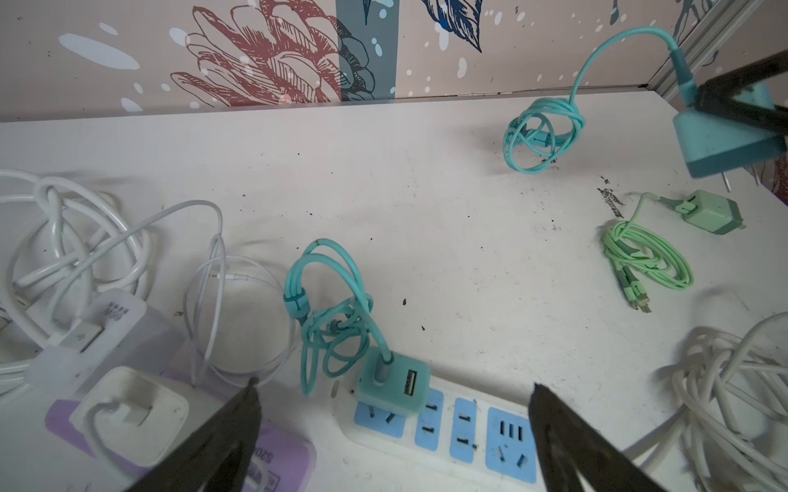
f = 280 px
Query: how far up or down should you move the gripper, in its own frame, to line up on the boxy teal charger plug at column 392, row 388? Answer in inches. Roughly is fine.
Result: down: 2in
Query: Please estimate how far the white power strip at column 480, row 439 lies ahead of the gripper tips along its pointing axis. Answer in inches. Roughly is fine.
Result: 2in
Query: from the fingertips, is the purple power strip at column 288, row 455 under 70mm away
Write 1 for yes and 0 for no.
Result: 0
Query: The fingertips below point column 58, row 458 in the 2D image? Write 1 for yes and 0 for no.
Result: 0
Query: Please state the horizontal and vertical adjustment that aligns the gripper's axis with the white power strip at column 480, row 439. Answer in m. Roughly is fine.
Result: right: 0.06m, then down: 0.11m
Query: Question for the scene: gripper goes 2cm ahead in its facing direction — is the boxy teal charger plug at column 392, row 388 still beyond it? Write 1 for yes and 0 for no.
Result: 1
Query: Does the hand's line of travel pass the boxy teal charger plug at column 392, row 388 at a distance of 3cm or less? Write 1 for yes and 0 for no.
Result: 0
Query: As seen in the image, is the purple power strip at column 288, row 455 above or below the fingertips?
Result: below
